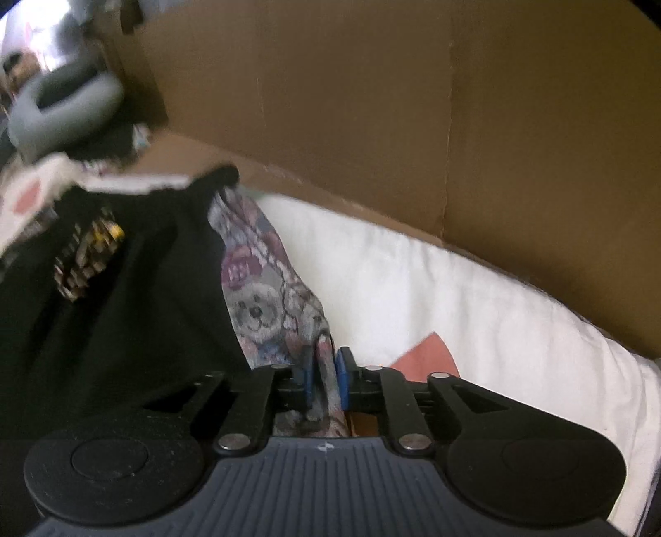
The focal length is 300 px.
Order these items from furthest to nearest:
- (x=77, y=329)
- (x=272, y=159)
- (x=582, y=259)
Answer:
(x=272, y=159) → (x=77, y=329) → (x=582, y=259)

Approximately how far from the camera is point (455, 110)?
0.470 feet

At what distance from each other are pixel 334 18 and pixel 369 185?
139mm

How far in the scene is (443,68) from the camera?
0.420 feet

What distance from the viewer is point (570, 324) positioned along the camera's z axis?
14.6cm

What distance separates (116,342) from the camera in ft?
0.52

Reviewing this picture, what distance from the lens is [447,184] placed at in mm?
189

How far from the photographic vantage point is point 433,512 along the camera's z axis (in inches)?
1.43

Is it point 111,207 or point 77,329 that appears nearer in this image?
point 77,329

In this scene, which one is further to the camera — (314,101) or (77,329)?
(314,101)

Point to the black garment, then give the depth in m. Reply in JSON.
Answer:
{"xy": [124, 331], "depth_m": 0.163}

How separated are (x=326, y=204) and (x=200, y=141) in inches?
10.33

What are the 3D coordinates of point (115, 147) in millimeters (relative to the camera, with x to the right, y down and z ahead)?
(-348, -217, 381)

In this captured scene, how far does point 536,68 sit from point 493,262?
14.3 cm

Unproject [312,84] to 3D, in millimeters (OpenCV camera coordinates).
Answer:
(-11, -154, 206)

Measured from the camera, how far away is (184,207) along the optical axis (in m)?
0.22

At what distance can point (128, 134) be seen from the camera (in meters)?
0.41

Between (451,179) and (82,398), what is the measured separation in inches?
10.91
